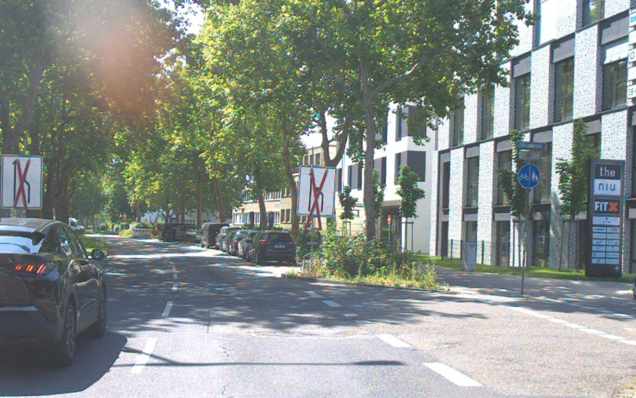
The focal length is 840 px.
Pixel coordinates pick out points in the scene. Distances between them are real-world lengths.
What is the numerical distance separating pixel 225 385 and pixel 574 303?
41.3 ft

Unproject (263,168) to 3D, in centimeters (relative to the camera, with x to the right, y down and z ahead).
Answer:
(-384, -199, 5834)

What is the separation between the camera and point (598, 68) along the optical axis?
3706cm

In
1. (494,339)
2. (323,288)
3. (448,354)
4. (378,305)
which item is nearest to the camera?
(448,354)

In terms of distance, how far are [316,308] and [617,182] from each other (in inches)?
627

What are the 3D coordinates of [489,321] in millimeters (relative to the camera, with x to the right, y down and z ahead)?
(3046, 2078, 15066)

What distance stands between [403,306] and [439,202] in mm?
36979

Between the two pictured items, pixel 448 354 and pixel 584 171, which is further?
pixel 584 171

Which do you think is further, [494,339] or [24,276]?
[494,339]

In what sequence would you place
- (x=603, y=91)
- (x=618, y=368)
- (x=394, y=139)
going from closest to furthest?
(x=618, y=368), (x=603, y=91), (x=394, y=139)

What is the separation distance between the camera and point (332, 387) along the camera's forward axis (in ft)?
27.7

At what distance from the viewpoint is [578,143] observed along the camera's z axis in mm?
38679

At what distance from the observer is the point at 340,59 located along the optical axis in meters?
31.6

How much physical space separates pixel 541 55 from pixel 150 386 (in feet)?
120

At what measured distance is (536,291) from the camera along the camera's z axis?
22.6 meters

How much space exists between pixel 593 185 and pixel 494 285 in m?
6.69

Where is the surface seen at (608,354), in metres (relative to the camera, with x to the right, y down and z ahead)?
(3.85, 1.97, 11.33)

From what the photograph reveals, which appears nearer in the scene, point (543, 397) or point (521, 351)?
point (543, 397)

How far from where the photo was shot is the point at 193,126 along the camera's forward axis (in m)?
62.4

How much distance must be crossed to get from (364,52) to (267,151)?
2671 centimetres

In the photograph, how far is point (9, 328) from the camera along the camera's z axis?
7.97 metres

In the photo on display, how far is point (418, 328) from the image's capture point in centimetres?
1367

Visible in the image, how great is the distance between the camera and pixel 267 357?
33.6 ft
